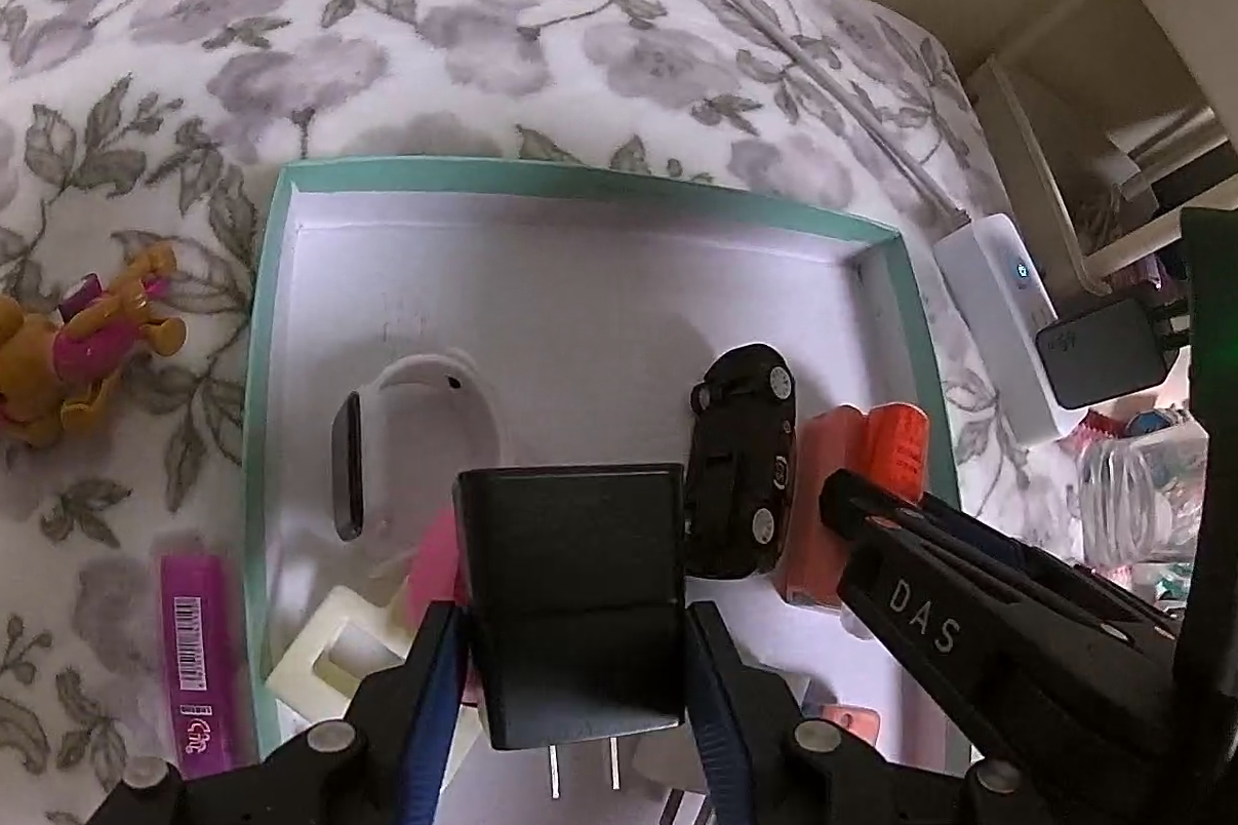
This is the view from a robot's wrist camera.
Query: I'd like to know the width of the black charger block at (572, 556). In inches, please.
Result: 1.5 inches.
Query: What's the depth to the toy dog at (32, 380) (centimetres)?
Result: 13.2 centimetres.
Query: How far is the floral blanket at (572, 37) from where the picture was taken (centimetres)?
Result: 23.5 centimetres.
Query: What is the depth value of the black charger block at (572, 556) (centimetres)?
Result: 11.1 centimetres.
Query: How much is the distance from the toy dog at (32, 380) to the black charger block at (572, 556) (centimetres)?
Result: 16.2 centimetres.
